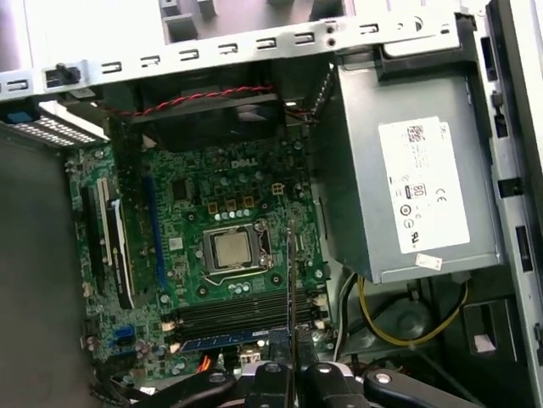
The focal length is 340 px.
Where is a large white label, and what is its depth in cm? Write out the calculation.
Position in the image: (424, 182)
Endpoints: (412, 120), (435, 248)
Size in pixels = sqrt((435 - 412)^2 + (248 - 120)^2) = 130 px
Actual size ≈ 7.8 cm
Distance from the camera = focal length * actual size / size in pixels = 340 * 7.8 / 130 = 20.4 cm
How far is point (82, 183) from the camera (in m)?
0.342
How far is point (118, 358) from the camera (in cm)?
31.4
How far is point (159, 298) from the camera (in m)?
0.338
